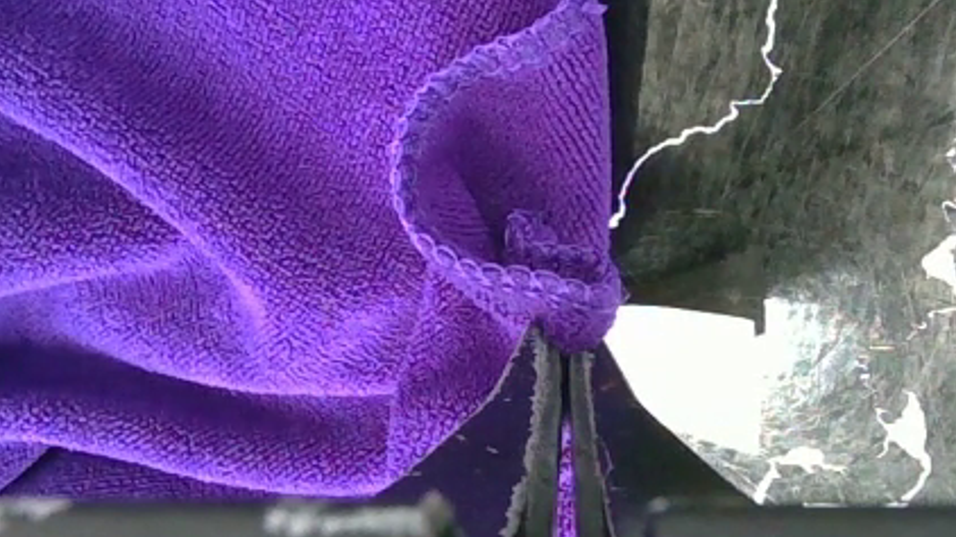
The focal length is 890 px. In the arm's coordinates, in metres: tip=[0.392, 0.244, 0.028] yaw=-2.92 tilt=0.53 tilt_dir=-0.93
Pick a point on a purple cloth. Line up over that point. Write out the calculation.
Purple cloth: pixel (227, 180)
Spot straight below the gripper: (587, 307)
Offset right in the picture ≈ -0.059 m
Offset up in the picture ≈ 0.027 m
Picture right, in the arm's axes = (cos(yaw), sin(yaw)) = (cos(-2.92), sin(-2.92)) = (-0.976, -0.220)
Picture up, in the arm's axes = (-sin(yaw), cos(yaw)) = (0.220, -0.976)
Move = offset right × picture right + offset up × picture up = -0.059 × (-0.976, -0.220) + 0.027 × (0.220, -0.976) = (0.064, -0.013) m
New position = tip + move = (0.392, 0.244) + (0.064, -0.013) = (0.456, 0.231) m
Distance to move = √(0.064² + (-0.013)²) = 0.065 m
Already lined up (within 0.02 m)? 0.065 ≥ 0.02, so no
